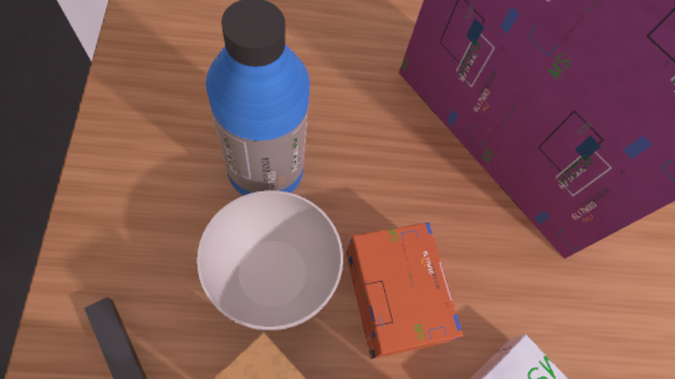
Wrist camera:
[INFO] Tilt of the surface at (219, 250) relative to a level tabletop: 59°
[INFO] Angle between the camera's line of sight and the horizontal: 64°
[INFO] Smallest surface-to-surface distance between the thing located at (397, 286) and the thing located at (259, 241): 1 cm
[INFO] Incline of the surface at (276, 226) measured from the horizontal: 48°
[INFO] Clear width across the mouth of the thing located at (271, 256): 9 cm
